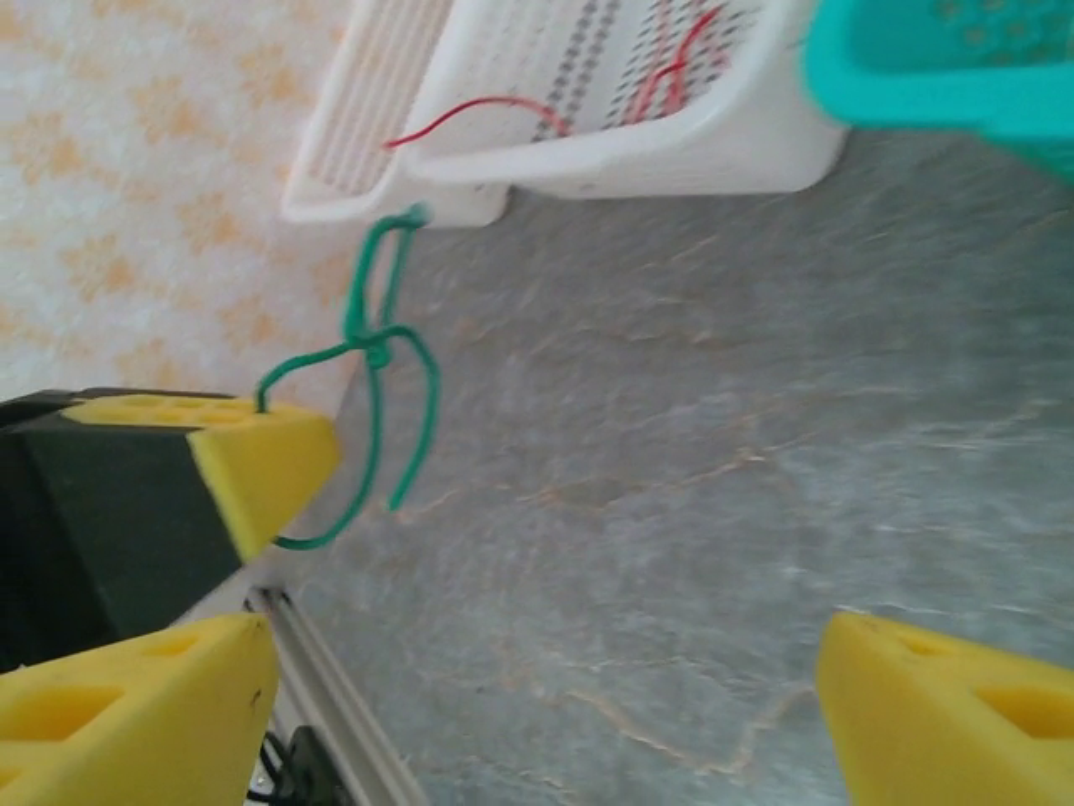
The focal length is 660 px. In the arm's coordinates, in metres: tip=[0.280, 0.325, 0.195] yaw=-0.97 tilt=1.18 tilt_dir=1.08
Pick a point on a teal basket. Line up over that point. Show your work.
Teal basket: at (937, 83)
Going straight down, the gripper lands at: (981, 702)
Gap right in the picture ≈ 0.063 m, ignoring height (the point only appears left of the landing spot because of the viewpoint)
Gap up in the picture ≈ 0.123 m
Picture right, in the arm's axes = (cos(yaw), sin(yaw)) = (cos(-0.97), sin(-0.97)) = (0.565, -0.825)
Picture up, in the arm's axes = (-sin(yaw), cos(yaw)) = (0.825, 0.565)
Move = gap right · picture right + gap up · picture up = 0.063 · (0.565, -0.825) + 0.123 · (0.825, 0.565) = (0.137, 0.018) m
New position = tip + move = (0.280, 0.325) + (0.137, 0.018) = (0.417, 0.343) m
Distance to move = √(0.137² + 0.018²) = 0.138 m
Lined up to begin with (within 0.02 m)? 0.138 ≥ 0.02, so no
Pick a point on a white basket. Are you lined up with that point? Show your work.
White basket: at (750, 133)
Going straight down, the gripper lands at: (981, 702)
Gap right in the picture ≈ 0.004 m
Gap up in the picture ≈ 0.184 m
Picture right, in the arm's axes = (cos(yaw), sin(yaw)) = (cos(-0.97), sin(-0.97)) = (0.565, -0.825)
Picture up, in the arm's axes = (-sin(yaw), cos(yaw)) = (0.825, 0.565)
Move = gap right · picture right + gap up · picture up = 0.004 · (0.565, -0.825) + 0.184 · (0.825, 0.565) = (0.154, 0.101) m
New position = tip + move = (0.280, 0.325) + (0.154, 0.101) = (0.434, 0.426) m
Distance to move = √(0.154² + 0.101²) = 0.184 m
Lined up (within 0.02 m)? 0.184 ≥ 0.02, so no
